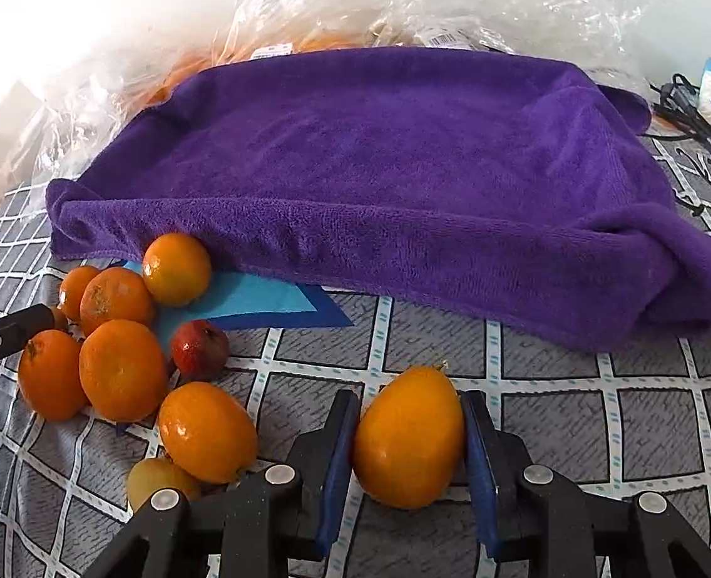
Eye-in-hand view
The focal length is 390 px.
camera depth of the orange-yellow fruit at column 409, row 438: 9.0 centimeters
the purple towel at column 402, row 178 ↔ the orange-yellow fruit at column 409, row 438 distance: 14.2 centimeters
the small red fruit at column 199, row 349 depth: 13.4 centimeters
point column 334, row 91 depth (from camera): 28.3 centimeters
